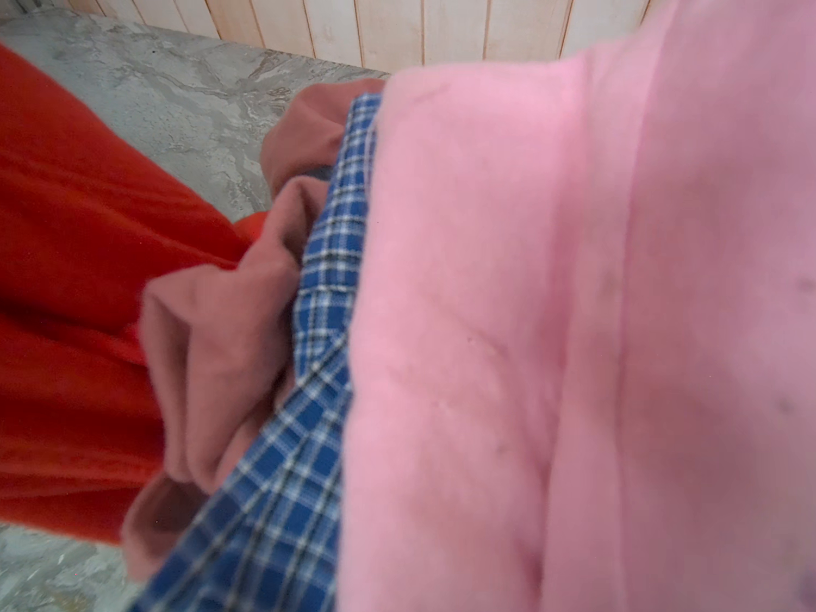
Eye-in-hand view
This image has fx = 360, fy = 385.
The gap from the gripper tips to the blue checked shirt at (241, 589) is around 2 in.
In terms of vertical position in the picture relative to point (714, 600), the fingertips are further up.
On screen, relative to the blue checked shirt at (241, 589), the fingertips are higher.
